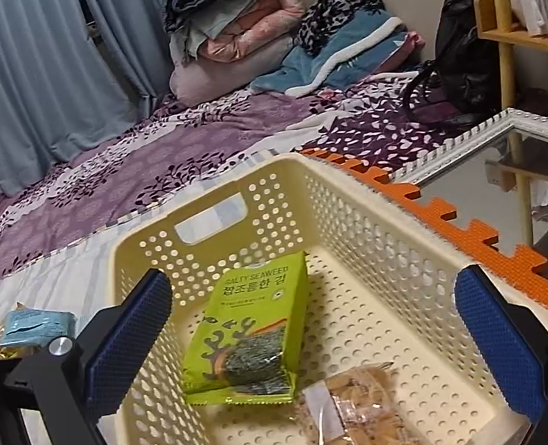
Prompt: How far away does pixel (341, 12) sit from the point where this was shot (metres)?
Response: 1.064

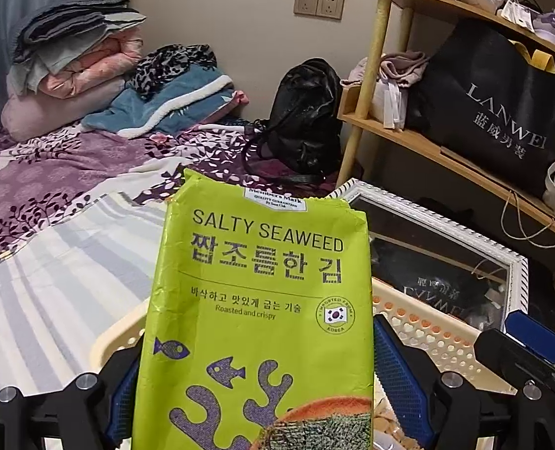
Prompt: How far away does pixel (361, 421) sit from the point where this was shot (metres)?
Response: 0.084

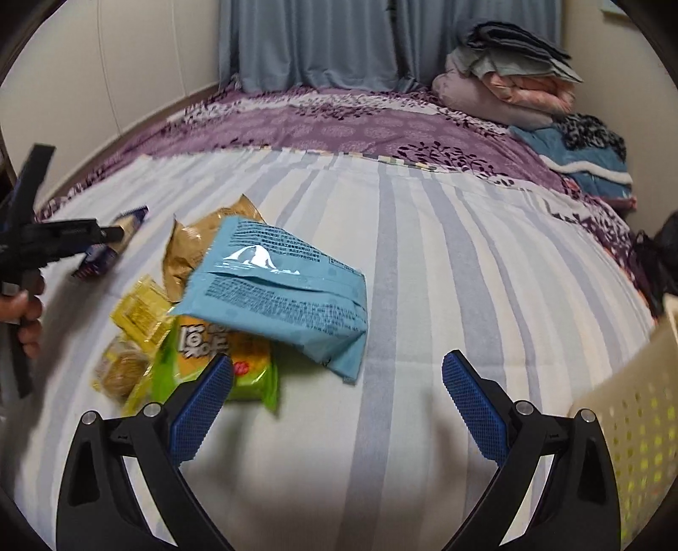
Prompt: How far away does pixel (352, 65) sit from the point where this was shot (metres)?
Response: 0.978

